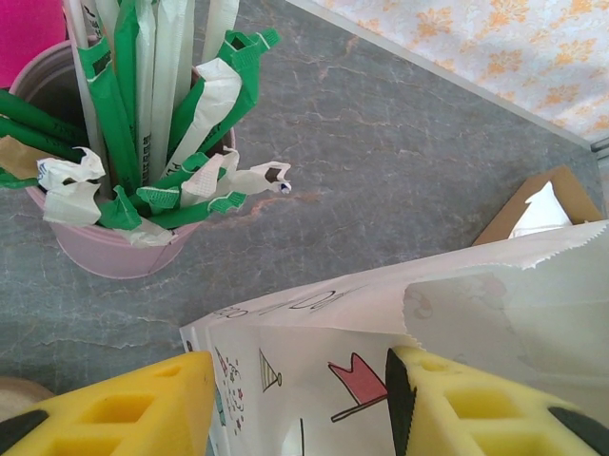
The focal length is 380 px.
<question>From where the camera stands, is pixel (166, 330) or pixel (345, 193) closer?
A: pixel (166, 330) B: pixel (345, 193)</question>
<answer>A</answer>
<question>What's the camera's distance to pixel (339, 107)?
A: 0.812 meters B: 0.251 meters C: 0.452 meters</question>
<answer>C</answer>
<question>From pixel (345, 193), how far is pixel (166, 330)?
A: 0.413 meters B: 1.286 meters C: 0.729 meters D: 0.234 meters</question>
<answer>D</answer>
